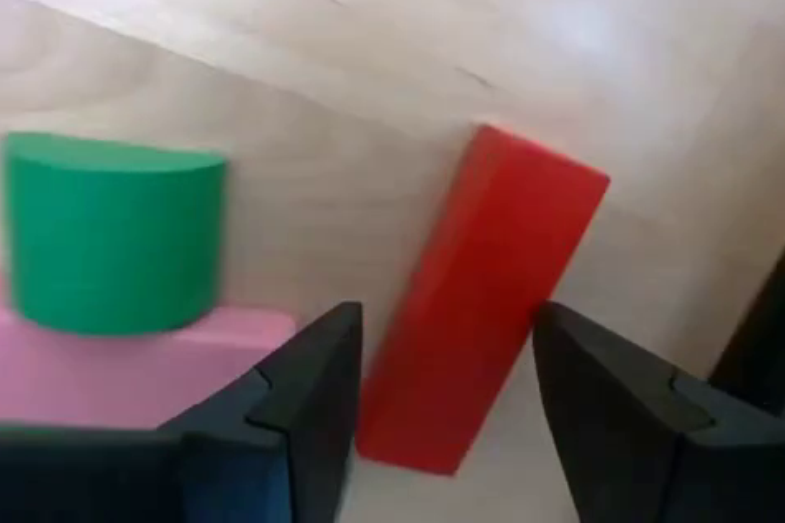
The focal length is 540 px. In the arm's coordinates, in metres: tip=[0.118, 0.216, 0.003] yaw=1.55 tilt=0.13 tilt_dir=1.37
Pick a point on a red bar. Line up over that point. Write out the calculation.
Red bar: at (480, 292)
Spot straight below the gripper: (447, 310)
Gap right in the image ≈ 0.007 m
Gap up in the image ≈ 0.004 m
Image right, in the arm's axes = (cos(yaw), sin(yaw)) = (cos(1.55), sin(1.55)) = (0.021, 1.000)
Image up, in the arm's axes = (-sin(yaw), cos(yaw)) = (-1.000, 0.021)
Move = gap right * image right + gap up * image up = 0.007 * (0.021, 1.000) + 0.004 * (-1.000, 0.021) = (-0.004, 0.007) m
Goal = tip + move = (0.118, 0.216) + (-0.004, 0.007) = (0.114, 0.223) m
Distance to move = sqrt((-0.004)^2 + 0.007^2) = 0.008 m
Lined up to begin with (within 0.02 m)? 0.008 < 0.02, so yes
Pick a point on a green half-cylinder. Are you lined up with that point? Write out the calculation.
Green half-cylinder: at (114, 233)
Spot straight below the gripper: (447, 310)
Gap right in the image ≈ -0.062 m
Gap up in the image ≈ 0.022 m
Image right, in the arm's axes = (cos(yaw), sin(yaw)) = (cos(1.55), sin(1.55)) = (0.021, 1.000)
Image up, in the arm's axes = (-sin(yaw), cos(yaw)) = (-1.000, 0.021)
Move = gap right * image right + gap up * image up = -0.062 * (0.021, 1.000) + 0.022 * (-1.000, 0.021) = (-0.023, -0.062) m
Goal = tip + move = (0.118, 0.216) + (-0.023, -0.062) = (0.095, 0.154) m
Distance to move = sqrt((-0.023)^2 + (-0.062)^2) = 0.066 m
Lined up (within 0.02 m)? 0.066 >= 0.02, so no
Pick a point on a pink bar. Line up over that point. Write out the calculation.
Pink bar: at (48, 362)
Spot straight below the gripper: (447, 310)
Gap right in the image ≈ -0.081 m
Gap up in the image ≈ -0.006 m
Image right, in the arm's axes = (cos(yaw), sin(yaw)) = (cos(1.55), sin(1.55)) = (0.021, 1.000)
Image up, in the arm's axes = (-sin(yaw), cos(yaw)) = (-1.000, 0.021)
Move = gap right * image right + gap up * image up = -0.081 * (0.021, 1.000) + (-0.006) * (-1.000, 0.021) = (0.004, -0.081) m
Goal = tip + move = (0.118, 0.216) + (0.004, -0.081) = (0.122, 0.135) m
Distance to move = sqrt(0.004^2 + (-0.081)^2) = 0.081 m
Lined up to begin with (within 0.02 m)? 0.081 >= 0.02, so no
